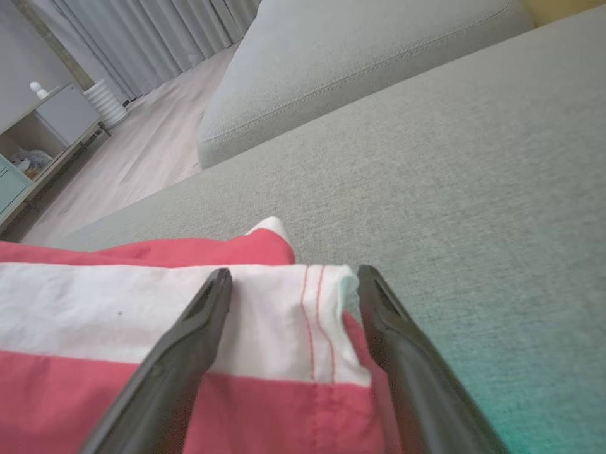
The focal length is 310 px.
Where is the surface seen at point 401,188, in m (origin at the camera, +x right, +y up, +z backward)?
(0.055, 0.021, -0.180)

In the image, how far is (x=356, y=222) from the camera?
17.4cm

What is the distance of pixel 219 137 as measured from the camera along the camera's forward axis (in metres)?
0.53

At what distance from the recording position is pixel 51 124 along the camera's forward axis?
2242mm

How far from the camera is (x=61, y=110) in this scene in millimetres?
2353

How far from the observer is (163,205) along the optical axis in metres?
0.31

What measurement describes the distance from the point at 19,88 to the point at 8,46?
37.7 centimetres

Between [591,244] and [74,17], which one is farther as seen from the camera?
[74,17]

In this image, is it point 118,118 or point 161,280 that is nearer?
point 161,280

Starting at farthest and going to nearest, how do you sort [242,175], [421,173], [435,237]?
[242,175] → [421,173] → [435,237]

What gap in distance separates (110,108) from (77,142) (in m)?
0.71

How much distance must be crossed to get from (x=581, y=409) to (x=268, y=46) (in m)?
0.74

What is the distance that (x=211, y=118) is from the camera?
0.57 meters

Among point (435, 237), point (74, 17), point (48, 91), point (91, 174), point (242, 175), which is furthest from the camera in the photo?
point (74, 17)

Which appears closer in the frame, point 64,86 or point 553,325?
point 553,325

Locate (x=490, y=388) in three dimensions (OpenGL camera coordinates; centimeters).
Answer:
(6.2, -5.3, -10.0)

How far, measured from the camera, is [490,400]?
3.83 inches

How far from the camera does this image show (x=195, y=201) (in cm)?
28.4

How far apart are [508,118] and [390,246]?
0.11 metres

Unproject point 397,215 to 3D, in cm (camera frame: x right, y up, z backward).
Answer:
(4.9, 0.6, -16.7)

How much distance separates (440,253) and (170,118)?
249.6cm

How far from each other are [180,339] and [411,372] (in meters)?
0.06

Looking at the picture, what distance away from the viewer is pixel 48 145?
232.4 centimetres
